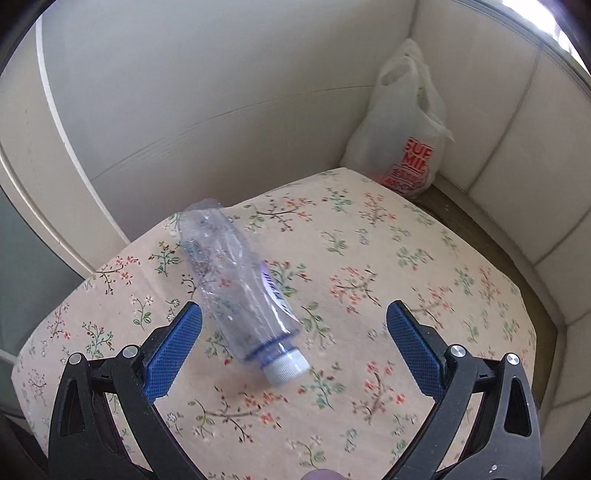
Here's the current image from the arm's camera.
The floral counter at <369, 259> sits 9.4 inches from the camera.
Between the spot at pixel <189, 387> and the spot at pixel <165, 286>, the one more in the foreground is the spot at pixel <189, 387>.
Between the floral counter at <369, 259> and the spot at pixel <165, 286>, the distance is 8.6 inches.
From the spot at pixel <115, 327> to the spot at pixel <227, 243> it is 6.1 inches.
